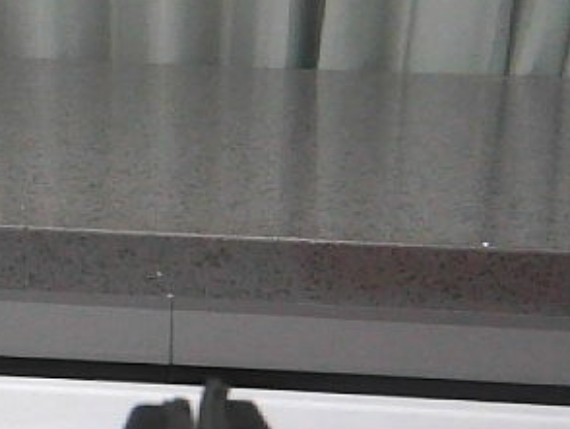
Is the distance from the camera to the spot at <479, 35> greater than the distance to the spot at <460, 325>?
yes

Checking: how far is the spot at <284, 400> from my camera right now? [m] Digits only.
0.561

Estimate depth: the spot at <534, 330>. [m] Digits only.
0.574

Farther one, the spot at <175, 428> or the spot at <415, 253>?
spot at <415, 253>

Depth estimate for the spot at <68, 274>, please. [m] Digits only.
0.547

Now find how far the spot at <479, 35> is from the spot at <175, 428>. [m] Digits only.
1.081

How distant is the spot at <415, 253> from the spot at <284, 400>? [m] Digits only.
0.116

